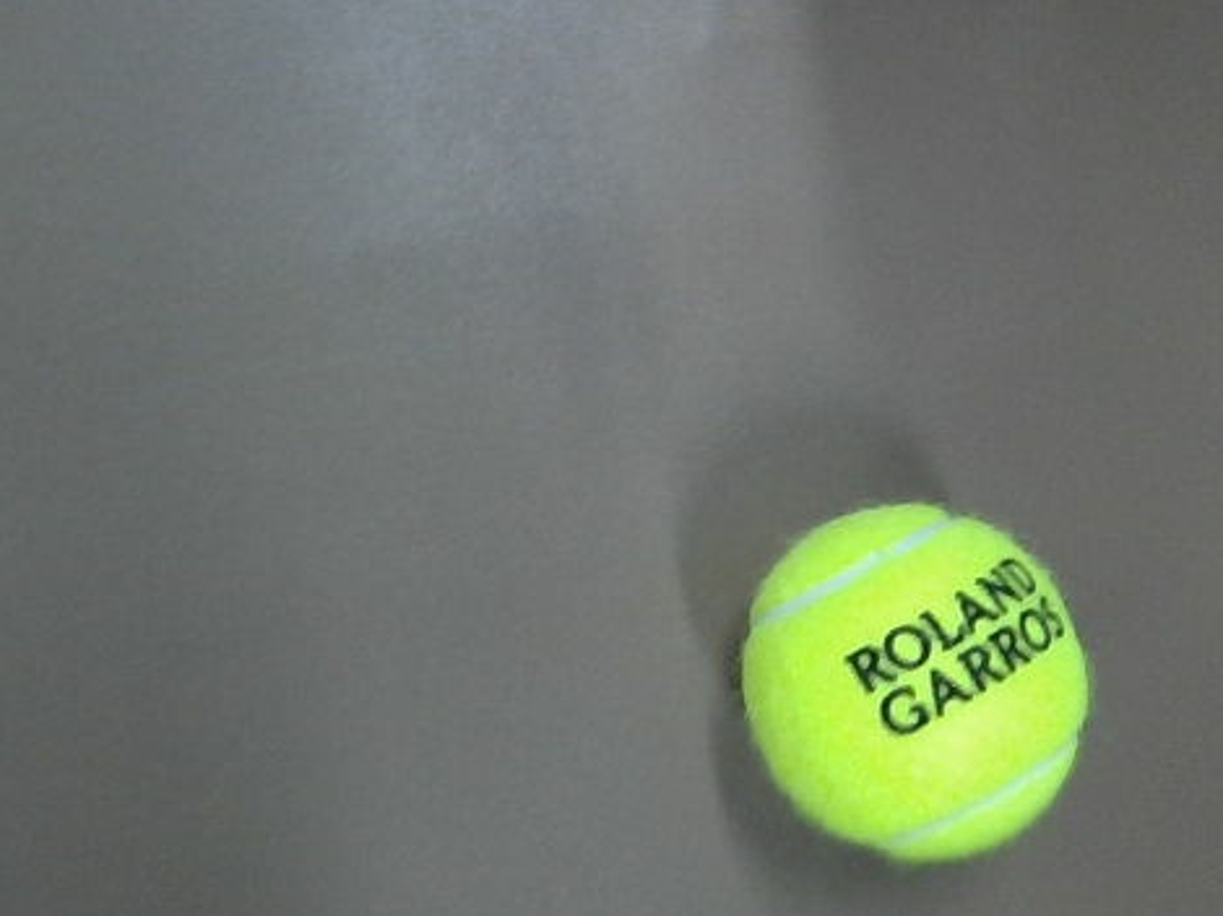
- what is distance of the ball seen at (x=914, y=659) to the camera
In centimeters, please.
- 22.9 centimeters
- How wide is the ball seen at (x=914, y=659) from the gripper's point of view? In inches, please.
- 2.7 inches
